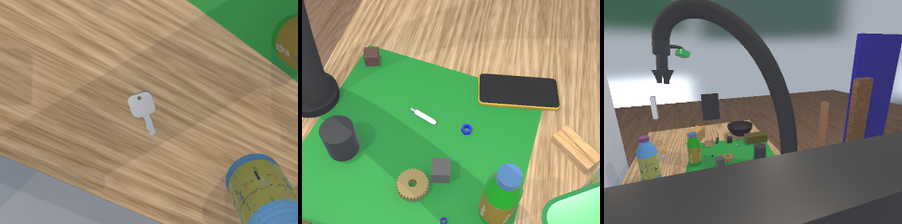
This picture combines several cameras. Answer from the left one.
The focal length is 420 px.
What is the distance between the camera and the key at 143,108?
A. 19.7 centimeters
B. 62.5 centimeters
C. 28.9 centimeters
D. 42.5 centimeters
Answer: D.
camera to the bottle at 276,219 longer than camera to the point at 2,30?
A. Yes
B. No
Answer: B.
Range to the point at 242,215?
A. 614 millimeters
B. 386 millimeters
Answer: B.
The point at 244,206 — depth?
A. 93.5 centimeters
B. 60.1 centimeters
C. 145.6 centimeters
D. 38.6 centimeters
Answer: D.
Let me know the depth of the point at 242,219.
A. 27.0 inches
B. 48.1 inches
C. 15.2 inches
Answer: C.
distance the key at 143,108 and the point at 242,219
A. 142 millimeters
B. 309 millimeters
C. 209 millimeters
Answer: A.
